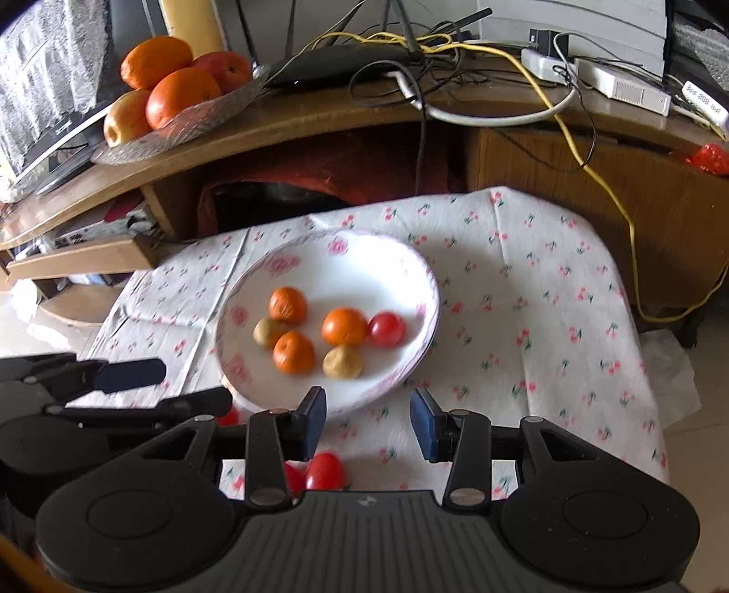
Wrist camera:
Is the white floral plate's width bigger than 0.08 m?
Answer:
yes
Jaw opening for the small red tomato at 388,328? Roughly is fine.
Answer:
0.03 m
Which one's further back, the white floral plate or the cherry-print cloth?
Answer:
the white floral plate
